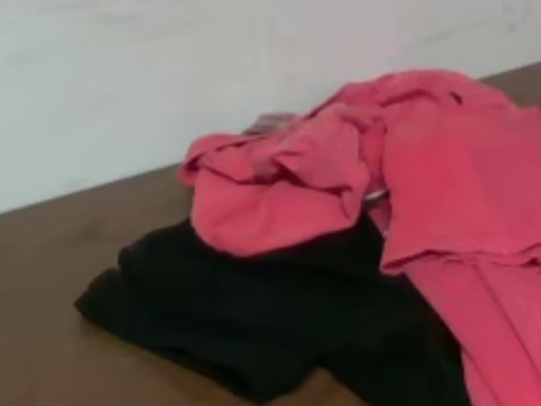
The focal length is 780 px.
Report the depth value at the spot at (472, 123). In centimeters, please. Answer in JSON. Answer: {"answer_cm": 49.8}
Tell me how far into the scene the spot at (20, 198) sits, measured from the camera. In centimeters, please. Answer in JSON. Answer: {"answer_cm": 60.4}
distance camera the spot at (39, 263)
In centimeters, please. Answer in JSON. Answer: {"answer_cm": 51.9}
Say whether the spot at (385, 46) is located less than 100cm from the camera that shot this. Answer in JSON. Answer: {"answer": true}
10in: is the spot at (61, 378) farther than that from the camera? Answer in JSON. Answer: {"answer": true}
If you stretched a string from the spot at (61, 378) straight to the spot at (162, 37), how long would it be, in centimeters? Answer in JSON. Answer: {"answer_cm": 30.1}
